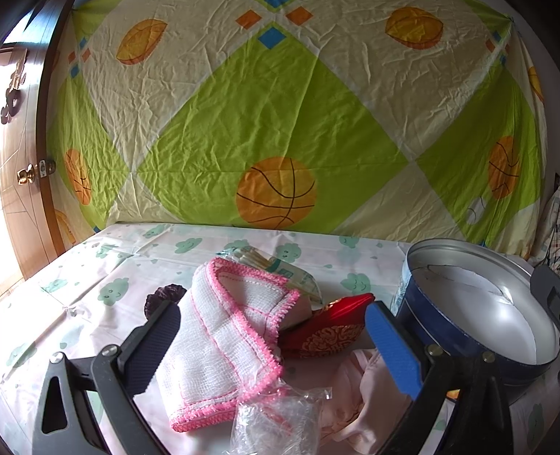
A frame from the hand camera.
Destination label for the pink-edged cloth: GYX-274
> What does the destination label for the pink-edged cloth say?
GYX-274
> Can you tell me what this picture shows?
A gripper with black fingers reaches toward a pile of cloths, a red item and a clear plastic packet on a patterned white sheet, beside a large round metal tub and in front of a hanging green and cream fabric with basketballs on it.
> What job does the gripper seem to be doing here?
Picking up or sorting small items
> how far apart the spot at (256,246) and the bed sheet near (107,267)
27.6 centimeters
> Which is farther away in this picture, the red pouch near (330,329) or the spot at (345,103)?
the spot at (345,103)
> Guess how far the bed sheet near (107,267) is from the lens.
29.5 centimeters
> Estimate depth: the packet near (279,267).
24.3 centimeters
